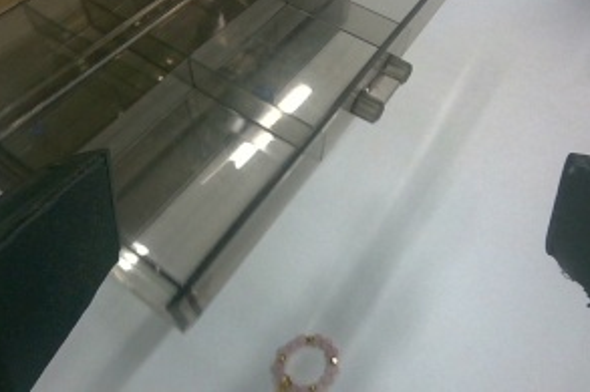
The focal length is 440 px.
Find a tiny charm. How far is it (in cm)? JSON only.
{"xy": [317, 340], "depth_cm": 20.1}
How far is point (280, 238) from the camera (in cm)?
22.9
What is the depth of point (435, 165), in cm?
25.6
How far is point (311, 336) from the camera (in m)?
0.202
